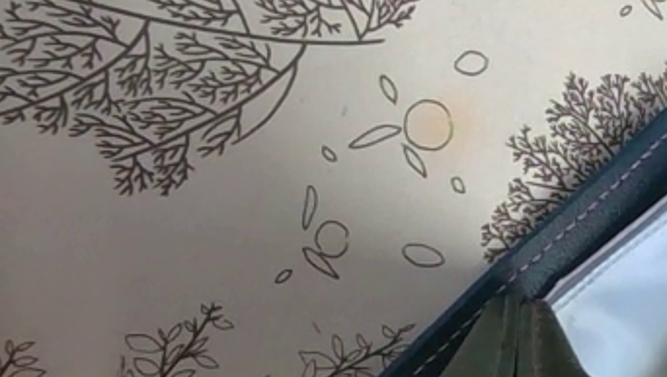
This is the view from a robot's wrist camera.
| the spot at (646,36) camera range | 0.16m |
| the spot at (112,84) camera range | 0.13m |
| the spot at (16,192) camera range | 0.13m |
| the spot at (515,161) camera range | 0.15m |
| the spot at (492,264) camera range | 0.15m |
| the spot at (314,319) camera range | 0.14m |
